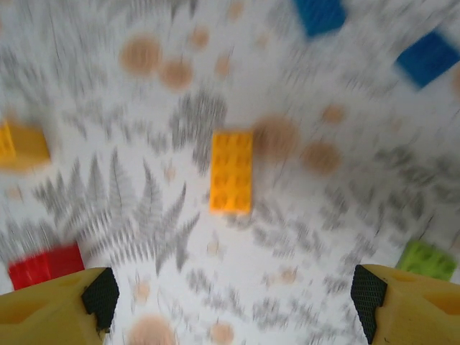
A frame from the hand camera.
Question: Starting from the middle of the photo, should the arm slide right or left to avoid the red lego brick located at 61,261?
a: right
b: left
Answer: a: right

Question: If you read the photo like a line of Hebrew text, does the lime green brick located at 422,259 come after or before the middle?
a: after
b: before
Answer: b: before

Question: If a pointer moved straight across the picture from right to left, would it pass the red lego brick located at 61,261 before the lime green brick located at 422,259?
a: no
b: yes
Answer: a: no

